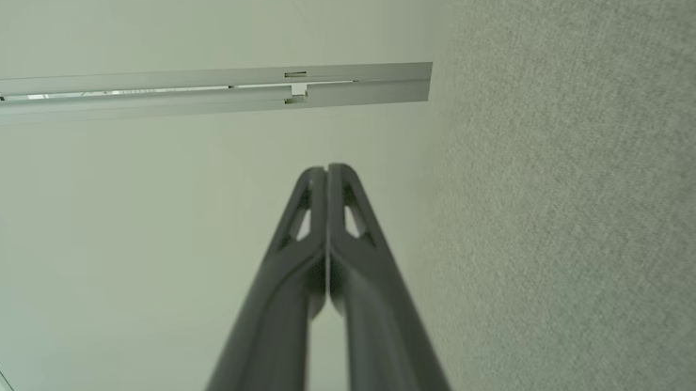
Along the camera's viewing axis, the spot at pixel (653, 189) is 16.9 centimeters out.
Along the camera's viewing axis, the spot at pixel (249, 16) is 64.7 centimeters out.
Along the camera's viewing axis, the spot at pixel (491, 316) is 30.7 centimeters out.
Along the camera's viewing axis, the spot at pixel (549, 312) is 24.0 centimeters out.
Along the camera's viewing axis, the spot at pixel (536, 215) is 24.4 centimeters out.
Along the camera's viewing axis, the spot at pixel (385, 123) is 79.8 centimeters out.
